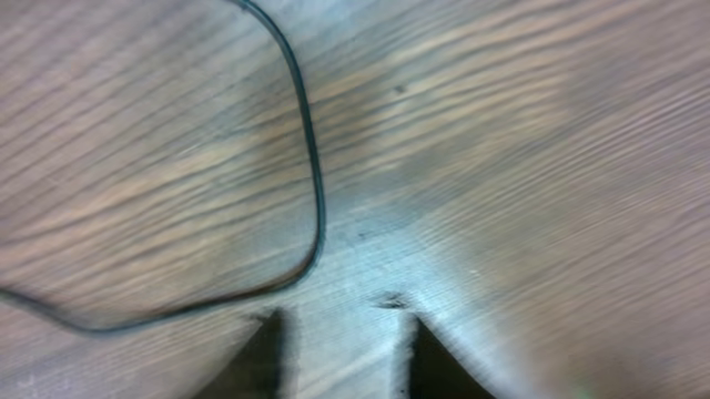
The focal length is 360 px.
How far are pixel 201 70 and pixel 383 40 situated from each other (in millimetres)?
89

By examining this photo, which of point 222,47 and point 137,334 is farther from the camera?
point 137,334

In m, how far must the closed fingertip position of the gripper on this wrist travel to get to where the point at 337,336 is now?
0.151

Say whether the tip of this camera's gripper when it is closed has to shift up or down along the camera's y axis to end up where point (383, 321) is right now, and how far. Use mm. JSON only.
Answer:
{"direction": "down", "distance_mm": 46}

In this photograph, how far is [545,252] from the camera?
22.9 cm

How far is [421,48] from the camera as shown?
0.179m

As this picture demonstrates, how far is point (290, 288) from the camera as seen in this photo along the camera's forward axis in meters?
0.219

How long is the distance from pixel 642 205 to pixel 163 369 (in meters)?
0.323

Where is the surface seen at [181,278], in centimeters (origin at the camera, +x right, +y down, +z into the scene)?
(-9.9, 4.7, 20.9)

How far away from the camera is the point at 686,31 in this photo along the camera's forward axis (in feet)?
0.623

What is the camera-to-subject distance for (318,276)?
0.218 meters

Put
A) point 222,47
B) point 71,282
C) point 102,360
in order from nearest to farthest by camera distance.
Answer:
point 222,47
point 71,282
point 102,360

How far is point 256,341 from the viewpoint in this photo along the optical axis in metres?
0.076

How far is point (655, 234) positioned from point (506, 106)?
14.2 cm

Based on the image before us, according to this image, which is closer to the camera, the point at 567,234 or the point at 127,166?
the point at 127,166

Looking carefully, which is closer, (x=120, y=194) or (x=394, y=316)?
(x=120, y=194)

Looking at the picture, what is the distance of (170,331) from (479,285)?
19.7cm

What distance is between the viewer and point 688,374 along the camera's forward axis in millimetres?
282

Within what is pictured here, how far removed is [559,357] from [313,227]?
209 millimetres

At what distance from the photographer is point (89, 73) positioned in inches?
6.59

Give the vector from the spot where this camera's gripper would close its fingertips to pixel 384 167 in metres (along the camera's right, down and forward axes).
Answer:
(0.018, -0.051, 0.104)

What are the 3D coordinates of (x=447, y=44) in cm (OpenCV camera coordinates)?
(4.8, -7.7, 18.0)

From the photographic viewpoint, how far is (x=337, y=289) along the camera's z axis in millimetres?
222

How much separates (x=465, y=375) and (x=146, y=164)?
0.594 feet

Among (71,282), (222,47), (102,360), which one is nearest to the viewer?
(222,47)

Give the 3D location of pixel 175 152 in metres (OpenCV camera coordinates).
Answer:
(-0.090, -0.023, 0.184)

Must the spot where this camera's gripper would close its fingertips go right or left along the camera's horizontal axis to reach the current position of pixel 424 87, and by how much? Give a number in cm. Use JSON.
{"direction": "right", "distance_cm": 3.8}
